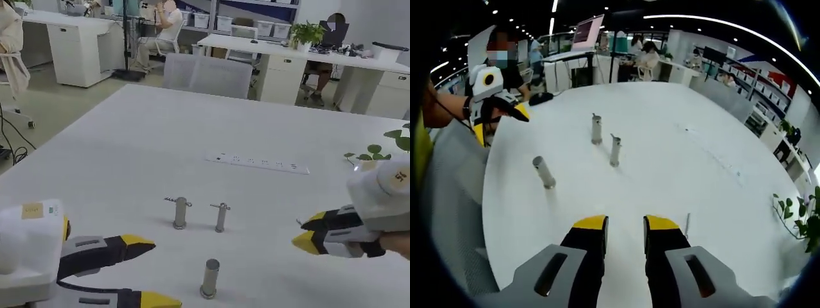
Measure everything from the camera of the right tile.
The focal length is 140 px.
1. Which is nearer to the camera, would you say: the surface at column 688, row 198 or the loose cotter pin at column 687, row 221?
the loose cotter pin at column 687, row 221
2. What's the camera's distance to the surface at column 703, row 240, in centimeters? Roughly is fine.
17 centimeters
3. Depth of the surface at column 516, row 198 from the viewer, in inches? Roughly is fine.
7 inches
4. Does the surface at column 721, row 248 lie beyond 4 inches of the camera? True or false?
true
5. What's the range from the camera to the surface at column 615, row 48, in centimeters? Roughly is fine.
141 centimeters
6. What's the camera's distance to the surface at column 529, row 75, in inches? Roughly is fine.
70 inches
